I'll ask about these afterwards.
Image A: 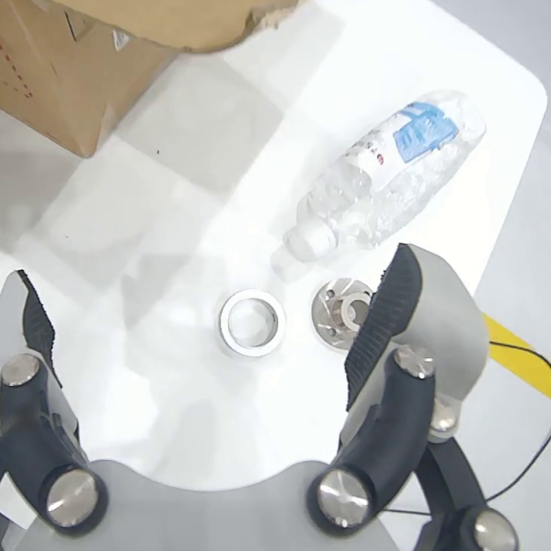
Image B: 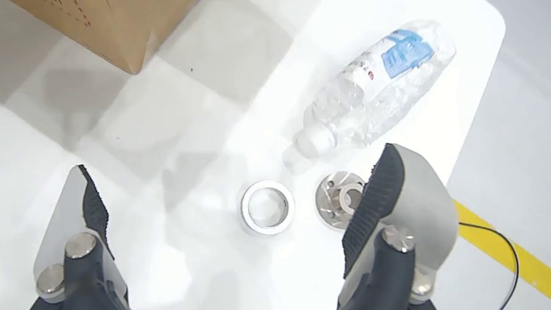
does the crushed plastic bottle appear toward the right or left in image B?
right
